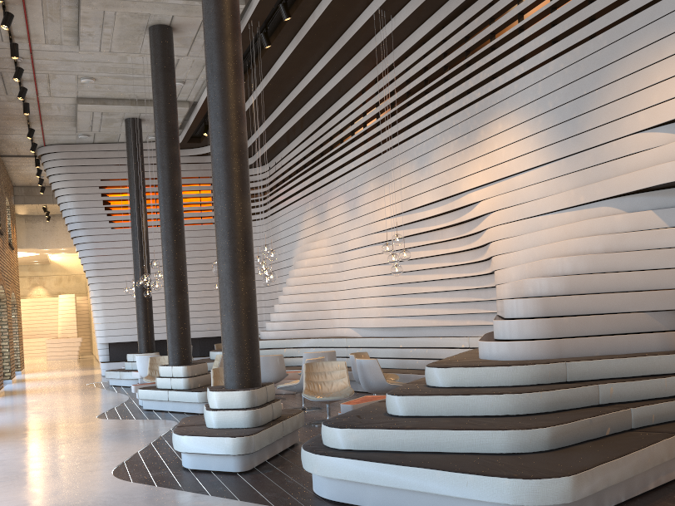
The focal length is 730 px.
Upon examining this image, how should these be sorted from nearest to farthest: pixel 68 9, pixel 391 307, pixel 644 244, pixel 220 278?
pixel 644 244 < pixel 220 278 < pixel 68 9 < pixel 391 307

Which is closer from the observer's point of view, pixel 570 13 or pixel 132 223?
pixel 570 13

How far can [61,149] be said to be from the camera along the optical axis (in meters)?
19.0

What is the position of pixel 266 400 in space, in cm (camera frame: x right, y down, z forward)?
(-71, 148, 722)

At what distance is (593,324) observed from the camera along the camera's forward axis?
6.34 meters

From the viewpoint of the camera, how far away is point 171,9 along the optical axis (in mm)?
11092

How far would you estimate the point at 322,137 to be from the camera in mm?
15201

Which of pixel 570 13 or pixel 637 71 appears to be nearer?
pixel 637 71

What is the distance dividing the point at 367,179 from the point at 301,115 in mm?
3181

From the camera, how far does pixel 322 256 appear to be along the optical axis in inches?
583

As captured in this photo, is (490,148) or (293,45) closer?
(490,148)

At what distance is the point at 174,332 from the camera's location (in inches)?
441

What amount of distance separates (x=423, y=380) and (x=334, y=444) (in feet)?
4.97

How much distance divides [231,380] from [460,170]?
447 cm

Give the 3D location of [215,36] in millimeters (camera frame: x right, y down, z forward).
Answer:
(-1195, -2103, 7330)

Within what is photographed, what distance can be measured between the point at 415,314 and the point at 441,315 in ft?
1.83

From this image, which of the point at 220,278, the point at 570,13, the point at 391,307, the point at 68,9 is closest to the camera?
the point at 220,278

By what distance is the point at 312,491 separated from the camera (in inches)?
224

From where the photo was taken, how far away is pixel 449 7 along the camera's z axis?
32.8 ft

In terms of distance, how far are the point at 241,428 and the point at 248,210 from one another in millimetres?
2133

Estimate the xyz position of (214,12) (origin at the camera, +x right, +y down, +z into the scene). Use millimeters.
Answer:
(-1212, -2337, 7348)

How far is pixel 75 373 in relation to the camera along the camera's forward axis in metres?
21.1

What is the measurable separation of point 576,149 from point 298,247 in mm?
9578
